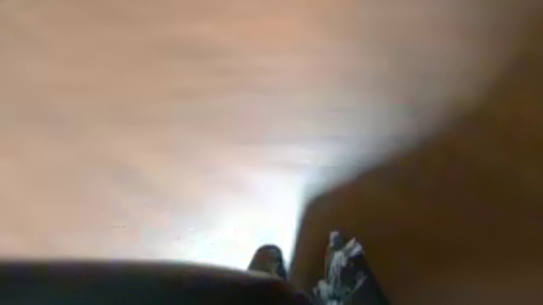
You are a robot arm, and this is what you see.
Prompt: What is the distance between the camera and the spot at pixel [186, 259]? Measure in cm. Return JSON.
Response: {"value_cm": 11.1}

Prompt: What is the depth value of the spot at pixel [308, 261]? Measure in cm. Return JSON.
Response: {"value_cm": 10.2}

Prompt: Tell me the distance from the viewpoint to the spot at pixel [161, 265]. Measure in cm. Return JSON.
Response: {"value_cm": 10.7}

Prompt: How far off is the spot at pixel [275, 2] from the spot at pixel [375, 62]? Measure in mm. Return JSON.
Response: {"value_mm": 19}

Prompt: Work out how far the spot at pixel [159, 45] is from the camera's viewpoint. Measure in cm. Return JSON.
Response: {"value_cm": 10.6}

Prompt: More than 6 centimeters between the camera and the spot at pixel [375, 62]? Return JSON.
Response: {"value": true}

